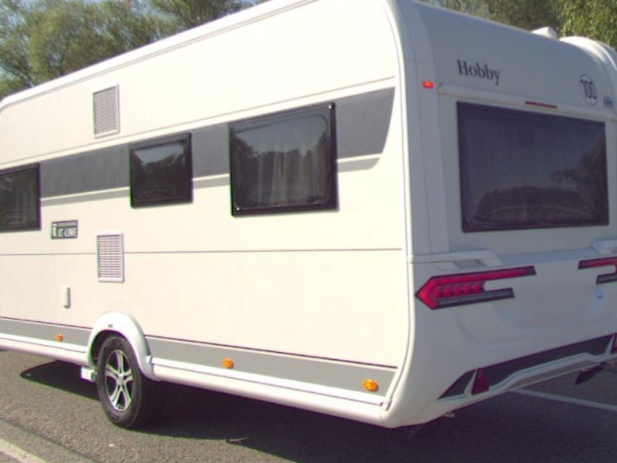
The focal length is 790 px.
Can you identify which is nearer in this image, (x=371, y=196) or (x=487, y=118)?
(x=487, y=118)

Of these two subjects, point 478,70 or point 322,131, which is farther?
point 322,131

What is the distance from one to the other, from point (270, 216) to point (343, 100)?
80 cm

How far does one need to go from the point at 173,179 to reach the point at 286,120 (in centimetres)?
123

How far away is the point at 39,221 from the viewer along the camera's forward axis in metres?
6.78

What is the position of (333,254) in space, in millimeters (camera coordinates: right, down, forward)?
(133, 112, 3949)

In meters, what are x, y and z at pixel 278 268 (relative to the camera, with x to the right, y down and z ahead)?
(-0.15, 0.19, 4.33)

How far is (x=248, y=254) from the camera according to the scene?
4.51 metres

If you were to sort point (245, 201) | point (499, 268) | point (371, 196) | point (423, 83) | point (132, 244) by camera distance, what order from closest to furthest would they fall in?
point (499, 268)
point (423, 83)
point (371, 196)
point (245, 201)
point (132, 244)

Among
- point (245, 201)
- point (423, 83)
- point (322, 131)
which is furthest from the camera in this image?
point (245, 201)

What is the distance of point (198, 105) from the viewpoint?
192 inches

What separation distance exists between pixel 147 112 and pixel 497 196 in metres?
2.93

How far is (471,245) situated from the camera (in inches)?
128

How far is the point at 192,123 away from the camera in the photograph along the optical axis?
4.99 meters

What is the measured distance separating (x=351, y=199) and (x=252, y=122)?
36.8 inches

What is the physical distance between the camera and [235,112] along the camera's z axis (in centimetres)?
456

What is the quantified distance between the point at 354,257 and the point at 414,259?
388 millimetres

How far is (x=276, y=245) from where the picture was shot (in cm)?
432

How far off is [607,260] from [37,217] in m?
5.06

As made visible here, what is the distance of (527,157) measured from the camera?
3.26 metres

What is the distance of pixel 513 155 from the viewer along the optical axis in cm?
321

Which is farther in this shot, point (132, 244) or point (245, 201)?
point (132, 244)

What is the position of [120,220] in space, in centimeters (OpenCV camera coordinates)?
(-127, -8, 568)
